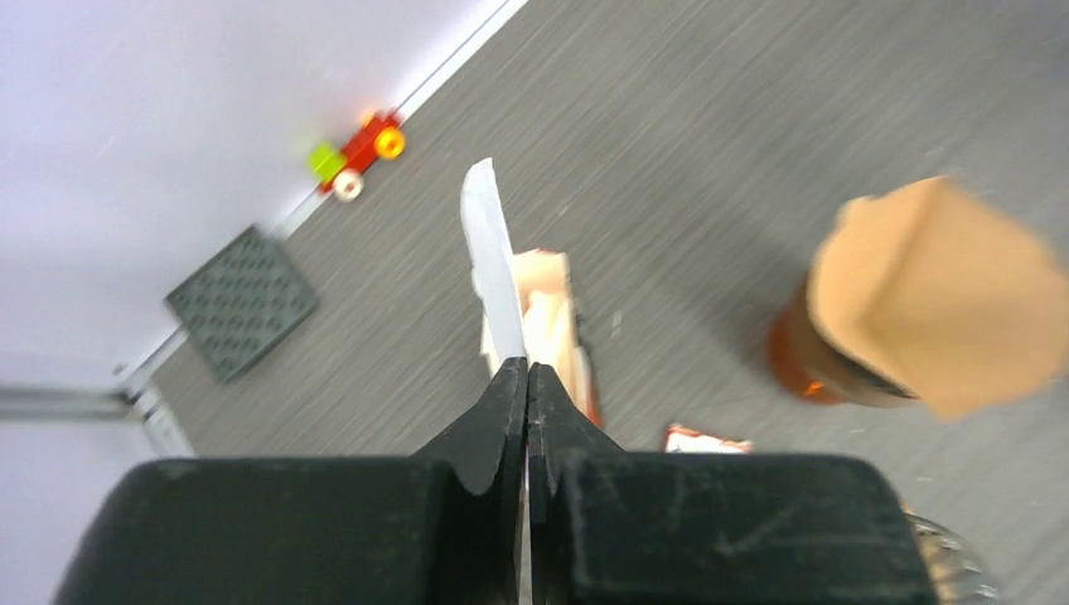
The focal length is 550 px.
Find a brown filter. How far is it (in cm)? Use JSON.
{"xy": [941, 284], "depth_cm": 28.2}
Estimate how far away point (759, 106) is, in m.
0.511
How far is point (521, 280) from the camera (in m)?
0.408
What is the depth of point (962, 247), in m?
0.263
